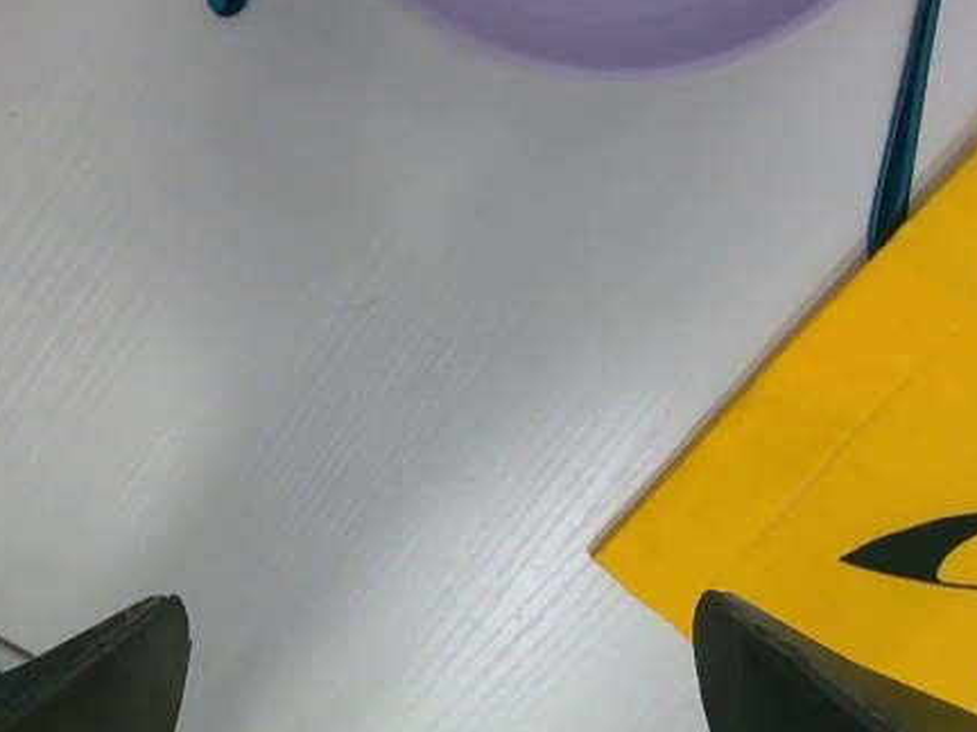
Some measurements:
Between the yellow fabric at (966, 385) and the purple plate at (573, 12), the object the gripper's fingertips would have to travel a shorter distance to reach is the purple plate.
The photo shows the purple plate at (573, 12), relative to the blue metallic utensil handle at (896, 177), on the left.
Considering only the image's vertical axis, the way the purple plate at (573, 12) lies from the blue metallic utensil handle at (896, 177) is up.
